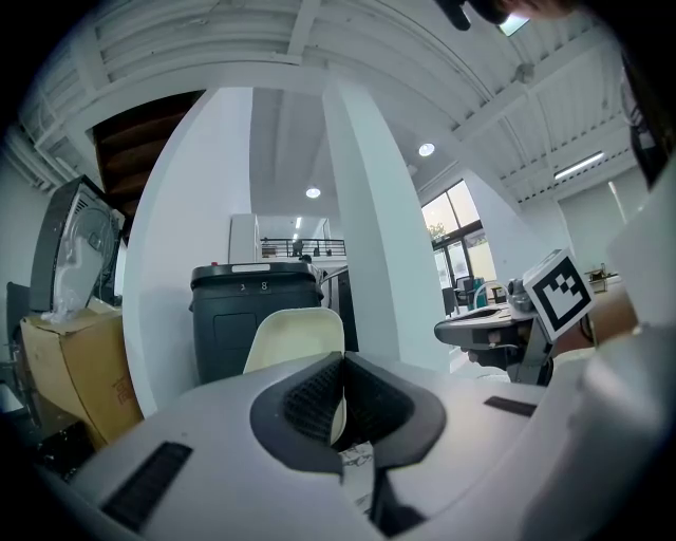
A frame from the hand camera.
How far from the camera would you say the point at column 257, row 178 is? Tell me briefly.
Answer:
Roughly 156.6 in.
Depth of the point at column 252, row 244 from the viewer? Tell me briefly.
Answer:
60.1 in or so.
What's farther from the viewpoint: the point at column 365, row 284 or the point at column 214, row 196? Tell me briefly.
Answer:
The point at column 214, row 196 is deeper.
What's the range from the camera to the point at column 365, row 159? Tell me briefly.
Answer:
It's 17.9 in away.
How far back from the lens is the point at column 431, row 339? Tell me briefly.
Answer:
About 15.8 in from the camera.
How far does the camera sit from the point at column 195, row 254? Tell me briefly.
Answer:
It's 29.6 in away.
